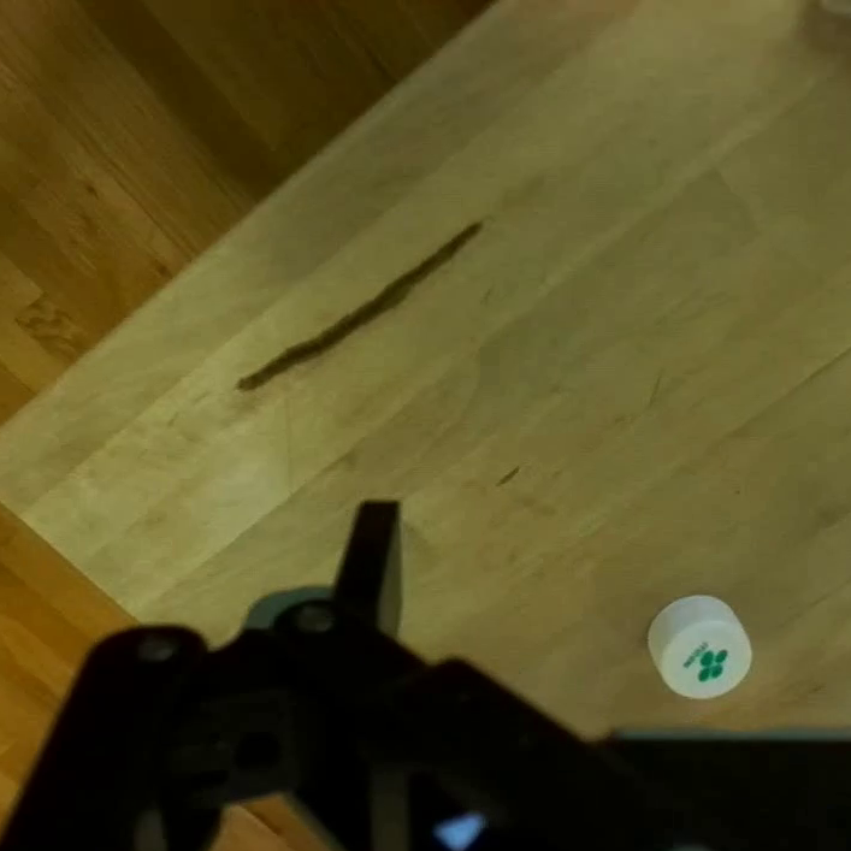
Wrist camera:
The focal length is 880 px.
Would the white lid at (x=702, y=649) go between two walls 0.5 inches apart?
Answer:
No.
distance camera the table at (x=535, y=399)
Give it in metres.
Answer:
0.259 metres from the camera.
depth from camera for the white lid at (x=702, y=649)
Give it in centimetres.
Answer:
I'd say 27.7 centimetres.
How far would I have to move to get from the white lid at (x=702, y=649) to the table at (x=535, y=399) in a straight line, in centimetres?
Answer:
approx 9.6 centimetres
